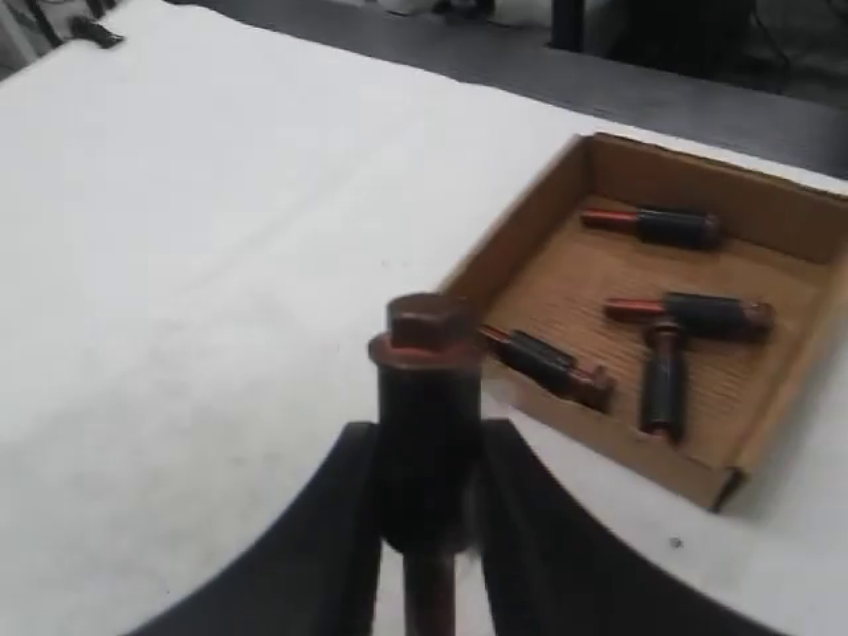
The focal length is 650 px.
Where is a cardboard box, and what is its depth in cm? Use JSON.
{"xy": [539, 277], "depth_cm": 36.1}
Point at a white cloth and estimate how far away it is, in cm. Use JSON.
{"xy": [225, 188], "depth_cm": 46.4}
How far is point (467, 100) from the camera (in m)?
0.489
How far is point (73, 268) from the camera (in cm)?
43.4
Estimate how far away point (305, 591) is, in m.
0.068
